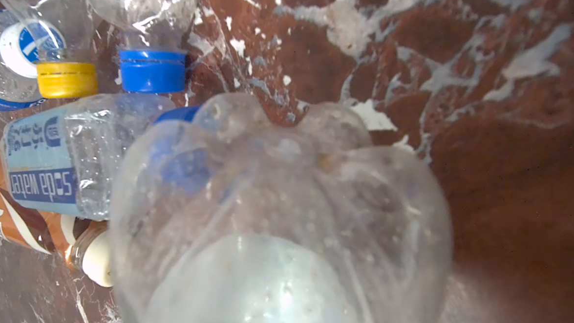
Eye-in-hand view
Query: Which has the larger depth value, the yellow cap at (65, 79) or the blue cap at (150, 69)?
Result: The yellow cap.
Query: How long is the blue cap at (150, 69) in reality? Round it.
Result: 3 centimetres.
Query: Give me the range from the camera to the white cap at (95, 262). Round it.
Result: 21 centimetres.
